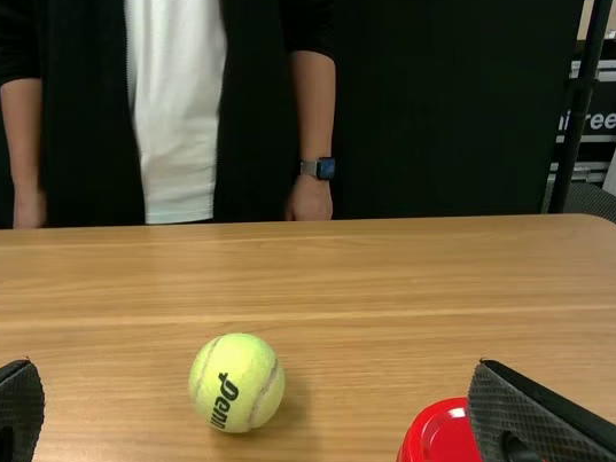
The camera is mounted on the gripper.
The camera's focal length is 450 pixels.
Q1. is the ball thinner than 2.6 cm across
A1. No.

